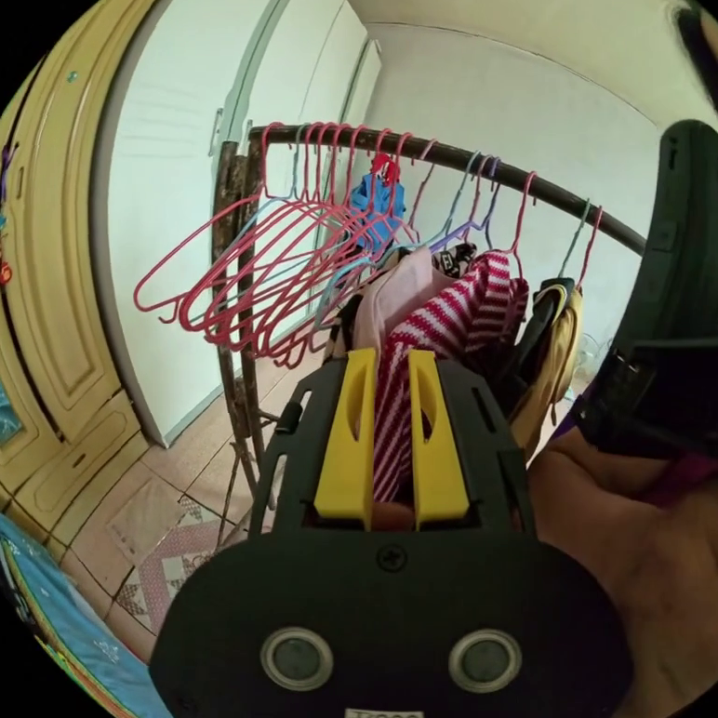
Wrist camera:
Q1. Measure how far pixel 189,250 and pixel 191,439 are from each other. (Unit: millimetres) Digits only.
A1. 1391

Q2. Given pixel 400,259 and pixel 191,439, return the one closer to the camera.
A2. pixel 400,259

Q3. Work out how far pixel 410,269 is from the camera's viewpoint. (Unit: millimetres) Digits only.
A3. 317

